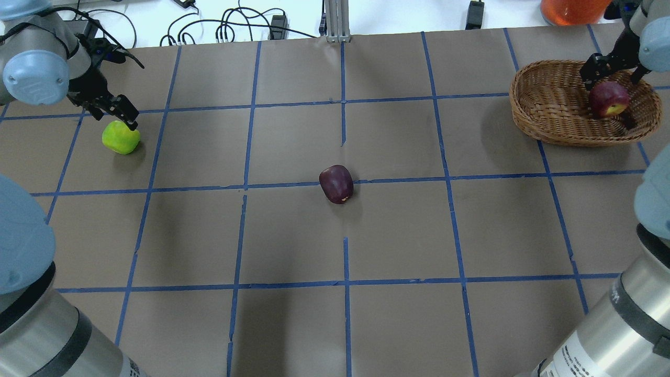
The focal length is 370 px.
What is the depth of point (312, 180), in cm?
89.1
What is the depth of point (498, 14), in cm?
118.8
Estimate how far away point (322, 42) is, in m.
1.070
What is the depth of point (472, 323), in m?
0.742
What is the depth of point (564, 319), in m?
0.736
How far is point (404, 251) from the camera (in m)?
0.804
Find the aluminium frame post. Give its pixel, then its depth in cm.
(336, 11), 97.2 cm
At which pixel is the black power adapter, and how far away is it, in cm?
(474, 18), 115.2 cm
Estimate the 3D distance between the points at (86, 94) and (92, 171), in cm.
30.0
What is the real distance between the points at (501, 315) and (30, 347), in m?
0.747
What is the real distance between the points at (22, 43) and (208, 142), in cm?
44.8
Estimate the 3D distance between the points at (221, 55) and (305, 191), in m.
0.521
